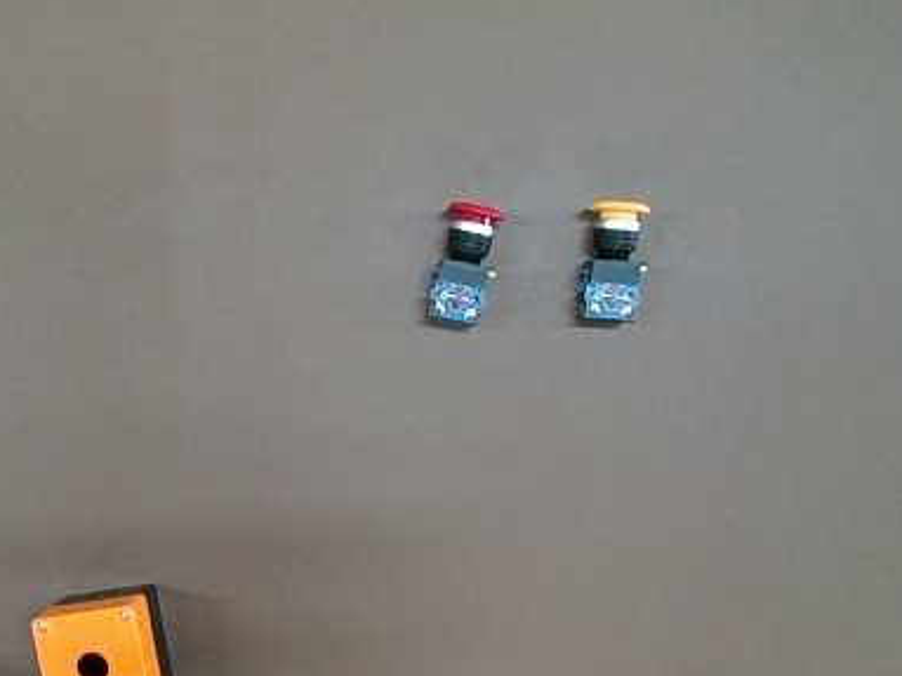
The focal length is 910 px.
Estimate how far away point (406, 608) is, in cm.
66.0
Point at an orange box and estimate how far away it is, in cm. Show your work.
Position in the image: (102, 646)
Edge pixels: (40, 665), (166, 648)
Apparent size = sqrt((166 - 40)^2 + (665 - 648)^2) = 127 px
True size ≈ 8.4 cm
Depth = focal length * true size / apparent size = 910 * 8.4 / 127 = 60.2 cm
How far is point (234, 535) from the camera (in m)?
0.658
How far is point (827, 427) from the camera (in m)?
0.629
